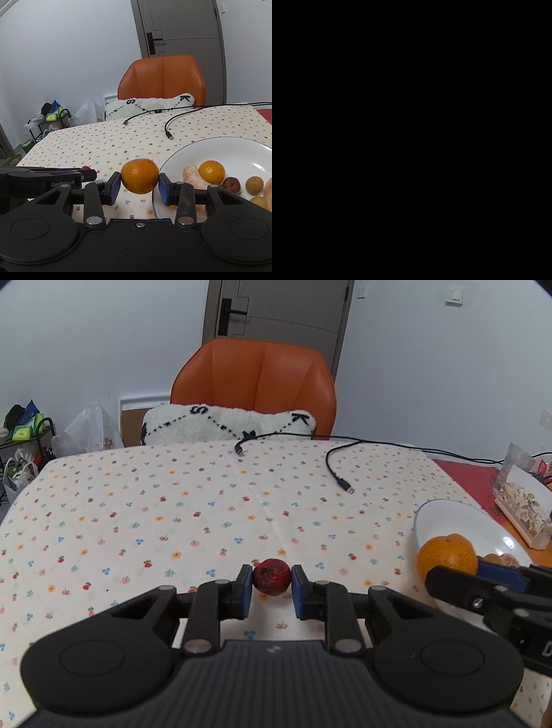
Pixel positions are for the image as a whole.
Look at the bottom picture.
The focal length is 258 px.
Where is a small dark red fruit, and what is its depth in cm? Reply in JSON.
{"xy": [271, 580], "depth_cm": 14.4}
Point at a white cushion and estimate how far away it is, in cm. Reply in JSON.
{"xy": [228, 425], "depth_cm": 63.7}
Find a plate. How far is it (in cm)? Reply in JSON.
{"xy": [448, 518], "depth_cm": 25.2}
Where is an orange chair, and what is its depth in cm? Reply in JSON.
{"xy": [255, 383], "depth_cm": 71.1}
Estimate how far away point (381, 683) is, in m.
0.045
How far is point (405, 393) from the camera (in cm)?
102.0
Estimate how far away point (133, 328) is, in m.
1.001
